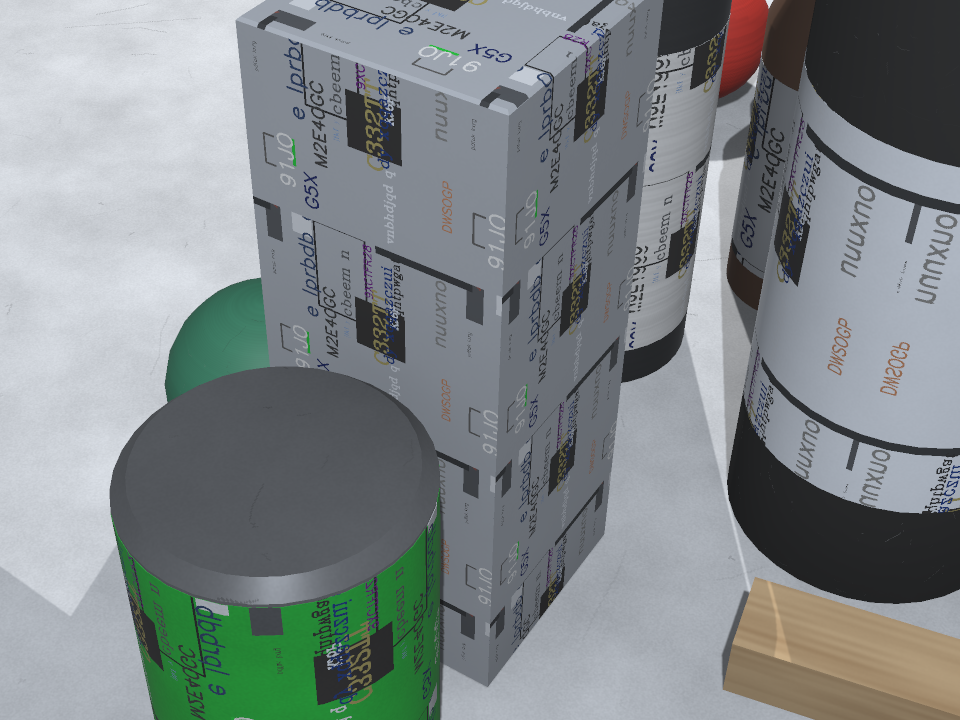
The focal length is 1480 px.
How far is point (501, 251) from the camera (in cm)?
31.8
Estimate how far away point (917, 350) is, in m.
0.382
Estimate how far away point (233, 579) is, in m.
0.307
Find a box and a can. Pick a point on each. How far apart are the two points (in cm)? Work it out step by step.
Box: at (463, 256), depth ≈ 32.5 cm
Can: at (283, 551), depth ≈ 31.2 cm
Difference across the image ≈ 7.4 cm
Depth difference = 32.5 - 31.2 = 1.3 cm
Distance = √(difference across the image² + depth difference²) = √(7.4² + 1.3²) = 7.5 cm
